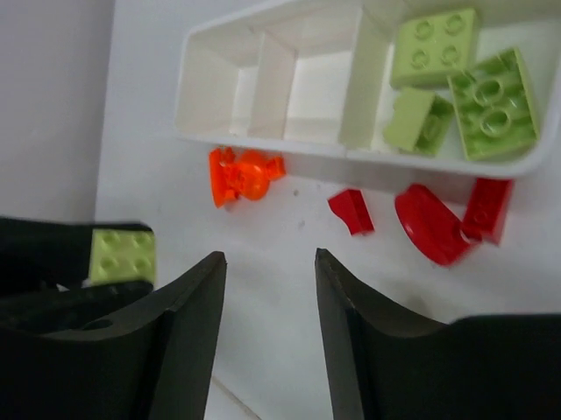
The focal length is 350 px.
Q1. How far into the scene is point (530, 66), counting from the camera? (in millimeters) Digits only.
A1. 172

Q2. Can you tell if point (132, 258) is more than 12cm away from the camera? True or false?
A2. True.

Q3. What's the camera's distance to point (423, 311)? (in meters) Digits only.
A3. 0.209

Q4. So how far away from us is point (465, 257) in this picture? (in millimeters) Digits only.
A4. 193

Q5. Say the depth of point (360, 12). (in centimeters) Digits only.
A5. 19.9

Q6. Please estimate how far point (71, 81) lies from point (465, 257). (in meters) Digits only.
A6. 0.757

